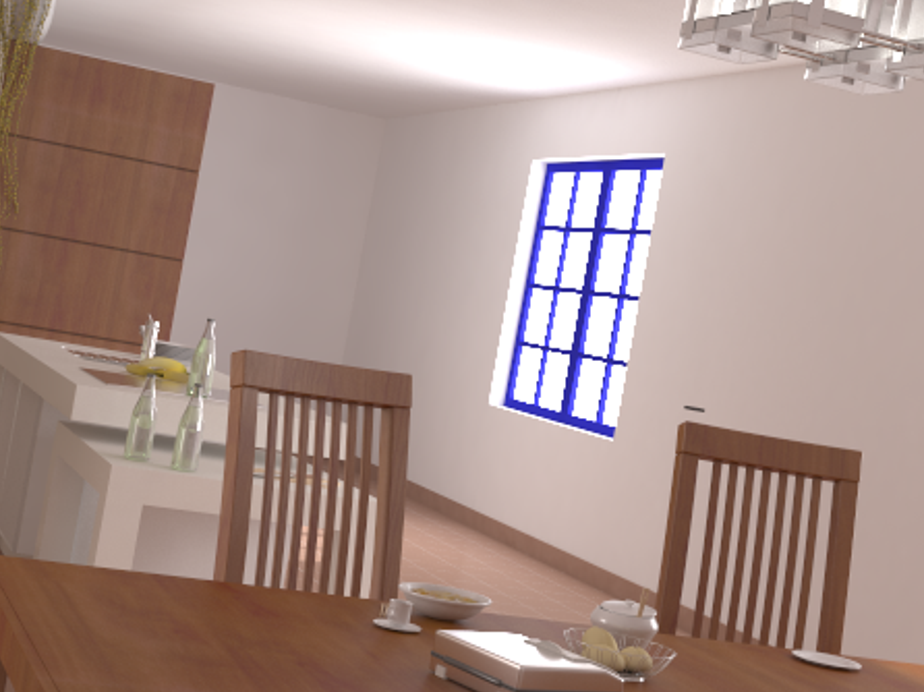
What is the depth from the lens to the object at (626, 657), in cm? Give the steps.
Edge pixels: (562, 640), (668, 666)
Physical span parallel to the image plane ≈ 14.4 cm
Apparent span = √((668 − 562)² + (666 − 640)²) = 109 px
Focal length ≈ 1840 px
Depth = focal length × physical span / apparent span = 1840 × 14.4 / 109 = 243.1 cm
